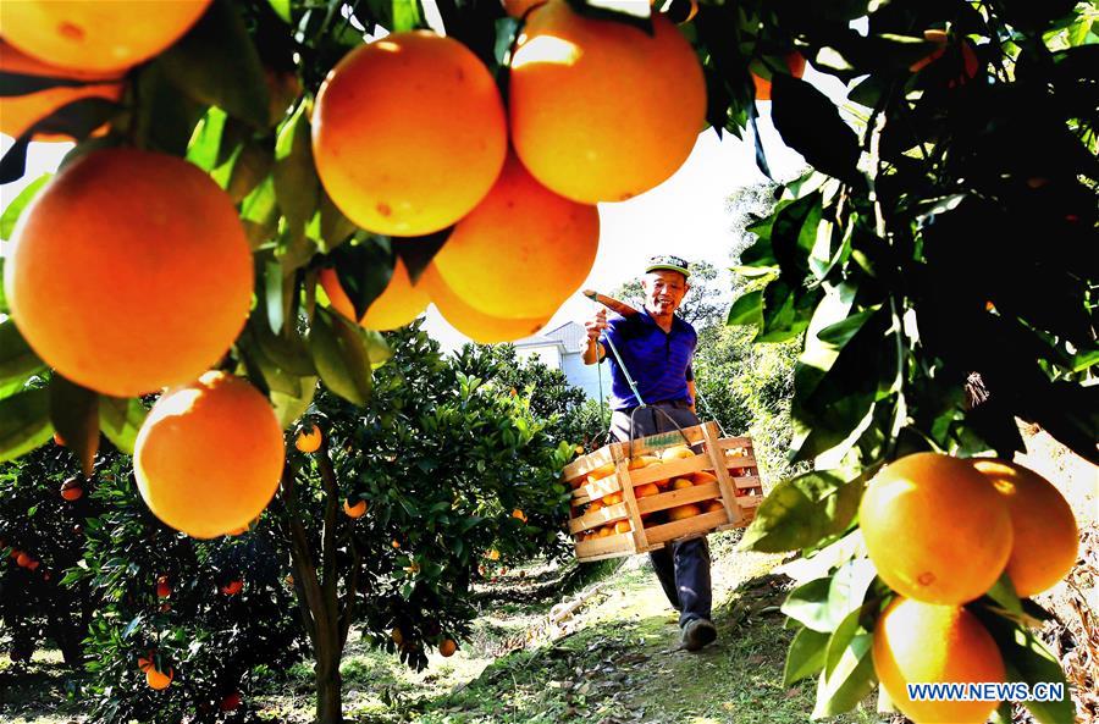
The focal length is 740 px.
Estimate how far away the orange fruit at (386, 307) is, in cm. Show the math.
Edges: (330, 304), (426, 293)
Physical span ≈ 6.8 cm
Span in the image = √((426 - 330)² + (304 - 293)²) = 97 px
Distance from the camera = focal length × physical span / span in the image = 740 × 6.8 / 97 = 51.9 cm
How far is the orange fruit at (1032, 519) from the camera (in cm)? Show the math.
Edges: (995, 458), (1037, 595)
Physical span ≈ 9.6 cm
Span in the image = √((1037 - 995)² + (595 - 458)²) = 143 px
Distance from the camera = focal length × physical span / span in the image = 740 × 9.6 / 143 = 49.7 cm
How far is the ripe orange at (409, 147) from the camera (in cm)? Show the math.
Edges: (411, 31), (411, 237)
Physical span ≈ 10.5 cm
Span in the image = 237 - 31 = 206 px
Distance from the camera = focal length × physical span / span in the image = 740 × 10.5 / 206 = 37.7 cm
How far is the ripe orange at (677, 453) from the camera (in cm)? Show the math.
Edges: (660, 458), (694, 453)
Physical span ≈ 16.2 cm
Span in the image = √((694 - 660)² + (458 - 453)²) = 34 px
Distance from the camera = focal length × physical span / span in the image = 740 × 16.2 / 34 = 352.6 cm
